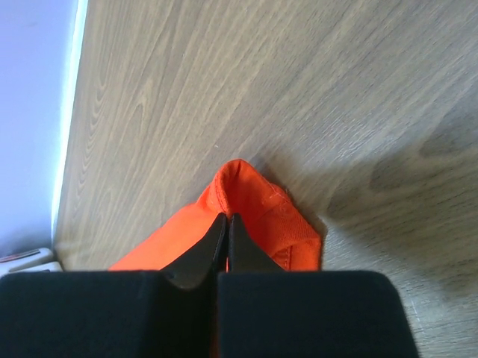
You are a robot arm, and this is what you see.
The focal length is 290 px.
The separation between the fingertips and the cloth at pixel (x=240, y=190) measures 0.8 inches.
